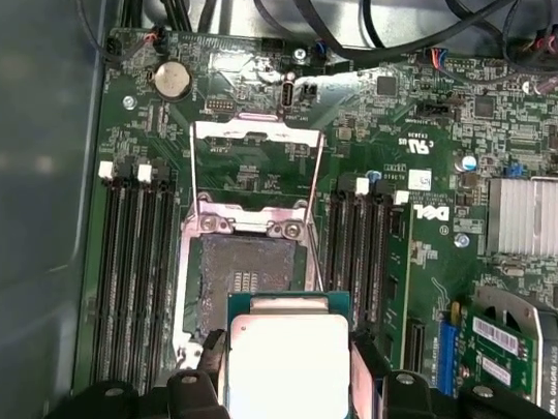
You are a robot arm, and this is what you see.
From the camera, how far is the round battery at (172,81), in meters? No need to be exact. Approximately 0.23 meters.
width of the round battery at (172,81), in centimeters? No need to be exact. roughly 2 centimeters
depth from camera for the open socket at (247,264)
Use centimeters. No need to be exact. That's 23 centimeters.
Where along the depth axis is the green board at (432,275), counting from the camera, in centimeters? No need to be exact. The camera is 23 centimeters from the green board at (432,275).
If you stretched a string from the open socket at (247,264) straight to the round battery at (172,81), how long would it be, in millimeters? It's about 111 millimeters.
